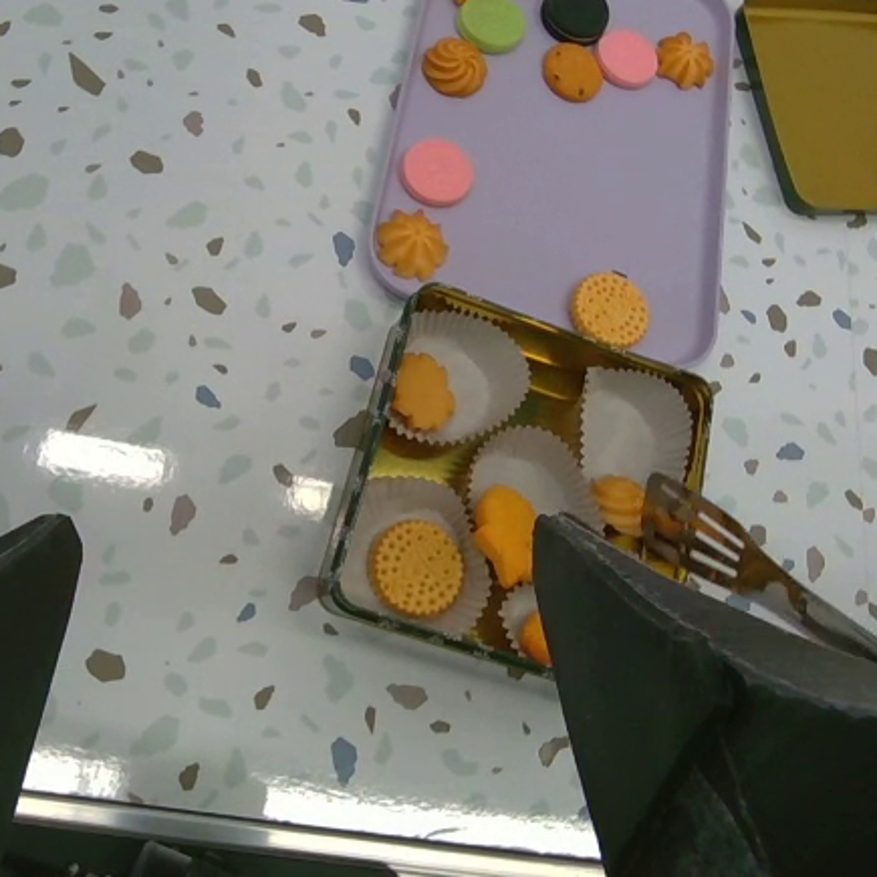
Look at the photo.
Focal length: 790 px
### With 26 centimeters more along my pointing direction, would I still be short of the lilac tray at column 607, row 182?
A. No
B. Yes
B.

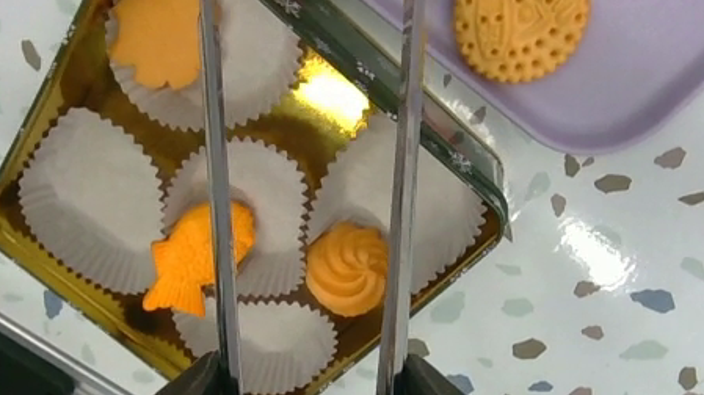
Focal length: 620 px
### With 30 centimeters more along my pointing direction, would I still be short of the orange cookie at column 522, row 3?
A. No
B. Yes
A.

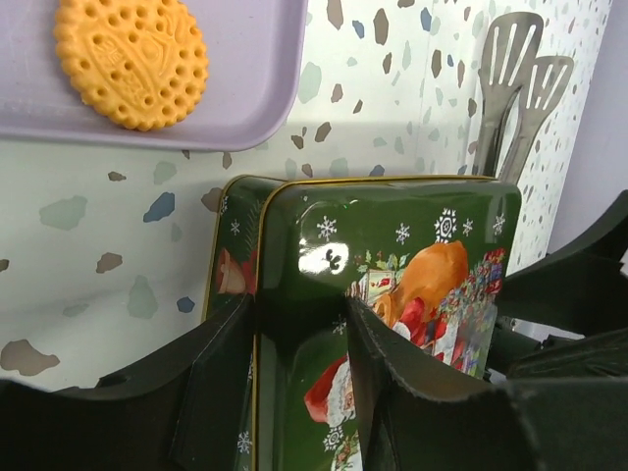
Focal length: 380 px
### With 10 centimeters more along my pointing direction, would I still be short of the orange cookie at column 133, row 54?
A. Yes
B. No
B.

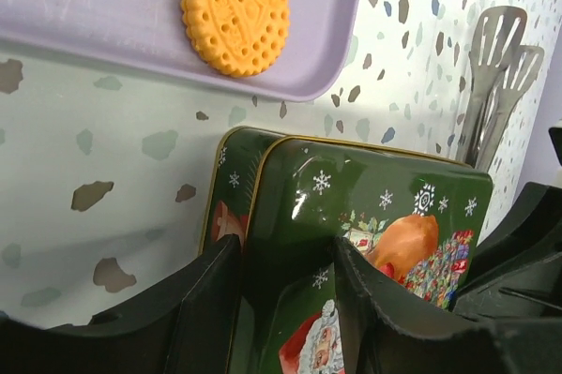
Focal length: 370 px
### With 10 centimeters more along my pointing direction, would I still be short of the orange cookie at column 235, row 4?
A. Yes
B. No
B.

